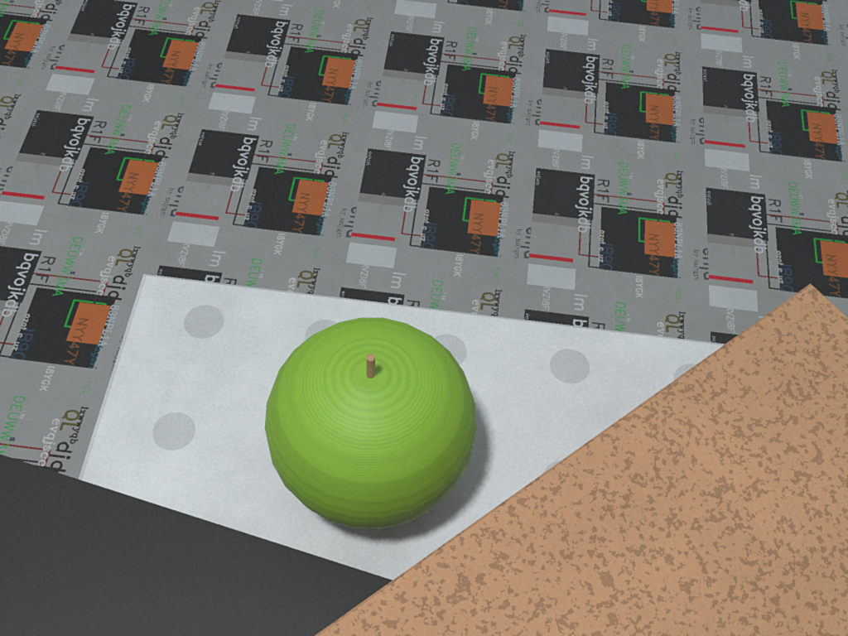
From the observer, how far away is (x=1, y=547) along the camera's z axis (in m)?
0.333

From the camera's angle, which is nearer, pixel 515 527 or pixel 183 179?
pixel 515 527

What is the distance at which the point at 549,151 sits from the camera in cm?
123.7

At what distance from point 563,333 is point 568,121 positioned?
3.009ft

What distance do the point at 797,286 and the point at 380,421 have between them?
0.947 meters

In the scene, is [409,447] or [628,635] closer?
[628,635]

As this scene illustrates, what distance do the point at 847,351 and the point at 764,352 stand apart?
0.077 ft

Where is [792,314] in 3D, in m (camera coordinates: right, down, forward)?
(0.105, -0.001, 0.301)

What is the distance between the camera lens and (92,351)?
1.071 m

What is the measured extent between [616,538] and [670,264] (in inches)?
36.50

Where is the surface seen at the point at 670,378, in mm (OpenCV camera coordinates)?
(88, 22, 379)

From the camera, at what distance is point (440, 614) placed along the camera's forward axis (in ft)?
0.826

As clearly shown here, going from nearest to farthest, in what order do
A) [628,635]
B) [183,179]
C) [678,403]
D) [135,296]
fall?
[628,635], [678,403], [135,296], [183,179]

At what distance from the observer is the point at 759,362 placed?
0.293 metres

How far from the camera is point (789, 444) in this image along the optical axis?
0.917 ft

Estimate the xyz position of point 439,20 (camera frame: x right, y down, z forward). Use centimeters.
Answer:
(2.0, -38.0, 134.8)

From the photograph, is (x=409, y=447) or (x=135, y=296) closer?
(x=409, y=447)

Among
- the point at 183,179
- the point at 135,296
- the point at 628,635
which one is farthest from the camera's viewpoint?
the point at 183,179

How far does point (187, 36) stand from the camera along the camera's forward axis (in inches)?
51.77

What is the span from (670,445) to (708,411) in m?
0.015

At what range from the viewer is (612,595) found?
0.256 m

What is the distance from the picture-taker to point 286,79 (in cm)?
128.2

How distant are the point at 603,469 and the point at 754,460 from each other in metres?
0.040
